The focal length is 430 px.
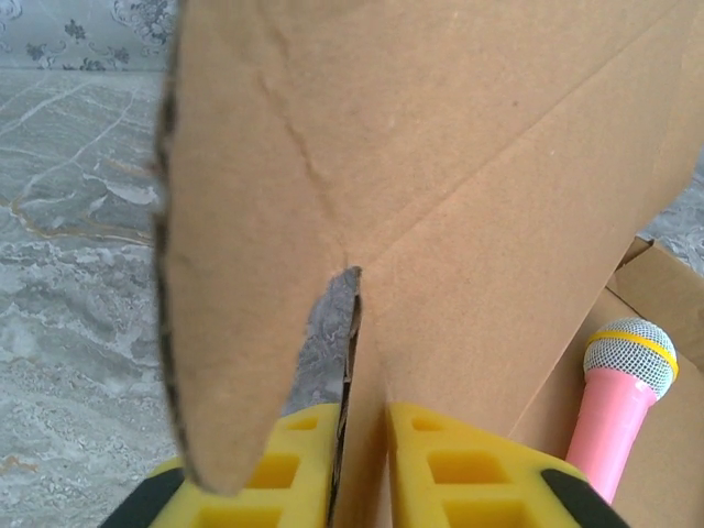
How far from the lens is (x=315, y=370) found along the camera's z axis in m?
0.25

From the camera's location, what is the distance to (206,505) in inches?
2.24

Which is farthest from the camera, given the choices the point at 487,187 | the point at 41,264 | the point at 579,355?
the point at 579,355

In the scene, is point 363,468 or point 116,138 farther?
point 116,138

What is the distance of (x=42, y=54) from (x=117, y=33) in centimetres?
5.2

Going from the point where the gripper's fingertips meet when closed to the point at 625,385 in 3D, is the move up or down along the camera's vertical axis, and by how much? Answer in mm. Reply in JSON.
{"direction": "down", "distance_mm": 38}

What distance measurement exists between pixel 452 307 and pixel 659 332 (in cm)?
23.3

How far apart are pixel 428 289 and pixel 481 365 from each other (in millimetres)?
50

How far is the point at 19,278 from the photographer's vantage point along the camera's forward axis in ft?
0.73

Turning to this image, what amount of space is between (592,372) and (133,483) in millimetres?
265

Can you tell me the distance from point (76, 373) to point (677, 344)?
0.40 metres

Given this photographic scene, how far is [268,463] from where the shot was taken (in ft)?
0.23

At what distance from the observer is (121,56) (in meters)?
0.31

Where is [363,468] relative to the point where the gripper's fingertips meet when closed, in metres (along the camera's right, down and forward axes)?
(0.000, 0.003, -0.012)

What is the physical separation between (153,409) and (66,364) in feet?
0.16

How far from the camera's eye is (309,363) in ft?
0.81

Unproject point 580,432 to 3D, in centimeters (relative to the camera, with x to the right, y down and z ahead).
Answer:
(13.1, 9.9, 25.2)

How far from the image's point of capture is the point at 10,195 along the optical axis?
0.24 m

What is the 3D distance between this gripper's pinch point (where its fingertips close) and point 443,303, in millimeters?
35

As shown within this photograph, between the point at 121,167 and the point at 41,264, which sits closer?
the point at 41,264

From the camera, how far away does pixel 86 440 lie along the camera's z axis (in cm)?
19.9

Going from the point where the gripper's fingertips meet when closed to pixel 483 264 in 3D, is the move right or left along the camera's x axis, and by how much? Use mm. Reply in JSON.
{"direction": "right", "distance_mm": 33}

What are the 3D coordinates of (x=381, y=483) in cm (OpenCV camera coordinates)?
(0.5, 4.5, 8.8)

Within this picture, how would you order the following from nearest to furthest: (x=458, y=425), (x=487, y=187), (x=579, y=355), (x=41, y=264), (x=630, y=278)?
(x=458, y=425), (x=487, y=187), (x=41, y=264), (x=579, y=355), (x=630, y=278)

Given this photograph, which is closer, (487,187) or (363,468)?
(363,468)

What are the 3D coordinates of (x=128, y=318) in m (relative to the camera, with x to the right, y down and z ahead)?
(-0.123, 0.029, 0.229)

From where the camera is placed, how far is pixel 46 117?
0.27 m
